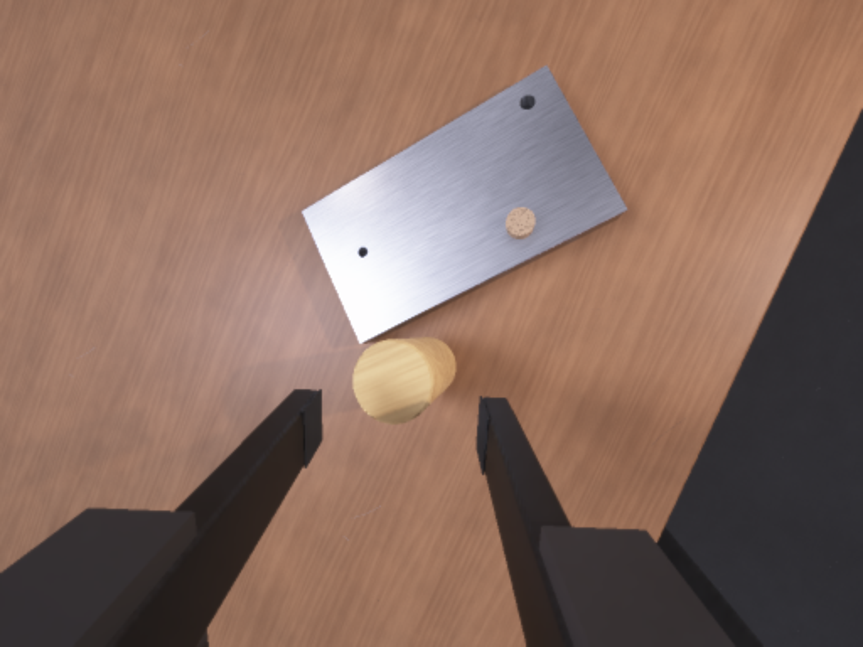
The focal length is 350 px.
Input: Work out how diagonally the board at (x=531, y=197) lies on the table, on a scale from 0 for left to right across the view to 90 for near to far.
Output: 26 degrees.
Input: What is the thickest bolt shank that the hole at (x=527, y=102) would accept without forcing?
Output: 0.01 m.
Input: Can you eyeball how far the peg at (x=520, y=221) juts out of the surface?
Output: 0.01 m.
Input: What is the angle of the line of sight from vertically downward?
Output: 12 degrees.
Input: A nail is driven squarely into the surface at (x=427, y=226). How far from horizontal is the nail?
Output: 90 degrees.
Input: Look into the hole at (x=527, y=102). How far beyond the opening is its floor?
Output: 0.01 m.
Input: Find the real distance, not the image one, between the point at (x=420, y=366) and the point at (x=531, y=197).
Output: 0.13 m.
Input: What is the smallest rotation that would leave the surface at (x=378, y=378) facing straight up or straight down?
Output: 0 degrees.
